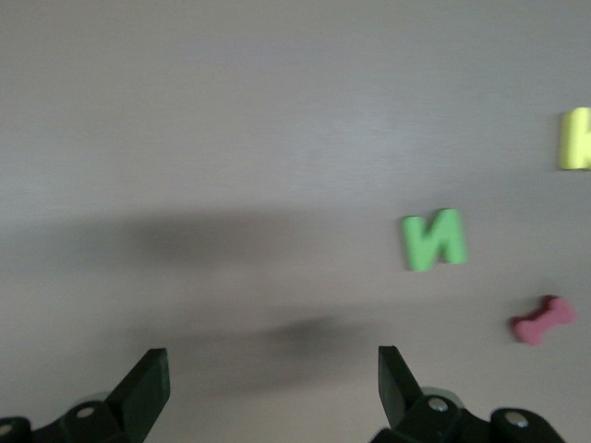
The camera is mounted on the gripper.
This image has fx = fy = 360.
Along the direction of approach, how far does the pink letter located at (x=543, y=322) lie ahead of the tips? In the gripper's forward direction, the gap from the tips to the pink letter located at (x=543, y=322) measures 3.8 cm.
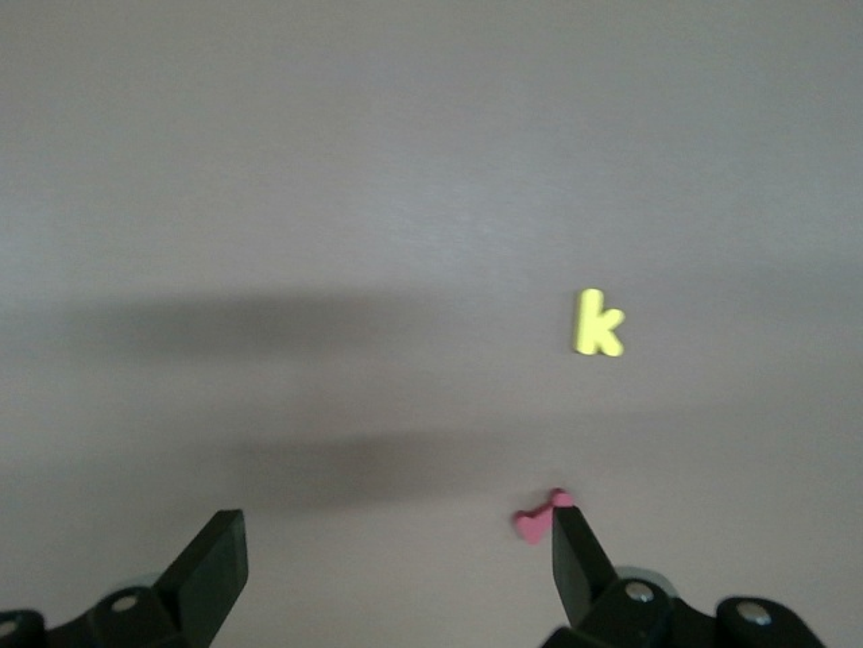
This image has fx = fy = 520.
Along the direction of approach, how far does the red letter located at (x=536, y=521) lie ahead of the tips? In the gripper's forward direction, the gap from the tips to the red letter located at (x=536, y=521) measures 10.1 cm.
